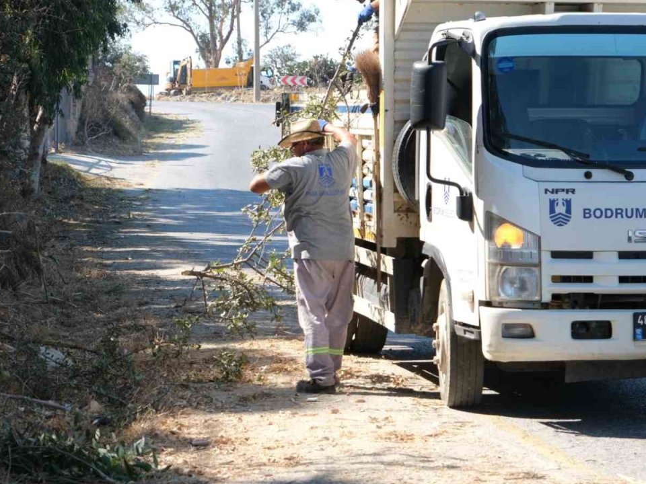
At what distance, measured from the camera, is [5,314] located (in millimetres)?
9019

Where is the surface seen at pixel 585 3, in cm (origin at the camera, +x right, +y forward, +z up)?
(172, 810, 156)

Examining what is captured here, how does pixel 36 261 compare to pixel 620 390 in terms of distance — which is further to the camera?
pixel 36 261

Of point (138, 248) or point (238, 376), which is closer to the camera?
point (238, 376)

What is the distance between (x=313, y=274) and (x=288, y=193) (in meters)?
0.57

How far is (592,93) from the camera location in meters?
7.21

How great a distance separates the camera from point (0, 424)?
6515mm

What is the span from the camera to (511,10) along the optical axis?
8091 millimetres

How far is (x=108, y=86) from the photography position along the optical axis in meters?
43.0

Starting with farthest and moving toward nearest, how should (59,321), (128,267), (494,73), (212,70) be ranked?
1. (212,70)
2. (128,267)
3. (59,321)
4. (494,73)

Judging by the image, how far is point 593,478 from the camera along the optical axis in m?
5.98

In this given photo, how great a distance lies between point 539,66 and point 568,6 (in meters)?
1.21

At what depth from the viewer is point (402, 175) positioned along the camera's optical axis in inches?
321

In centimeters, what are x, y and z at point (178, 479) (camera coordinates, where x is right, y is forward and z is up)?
(-69, 598, -114)

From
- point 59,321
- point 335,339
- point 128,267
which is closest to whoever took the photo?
point 335,339

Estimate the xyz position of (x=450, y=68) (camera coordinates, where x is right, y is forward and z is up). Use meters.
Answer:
(0.78, 7.61, 1.06)

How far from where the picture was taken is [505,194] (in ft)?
22.2

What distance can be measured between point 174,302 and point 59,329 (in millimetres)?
2210

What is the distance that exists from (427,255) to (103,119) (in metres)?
34.4

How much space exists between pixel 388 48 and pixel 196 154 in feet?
93.4

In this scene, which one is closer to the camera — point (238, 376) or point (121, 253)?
point (238, 376)

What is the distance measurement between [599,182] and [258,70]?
56.3m

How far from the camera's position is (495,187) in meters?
6.81
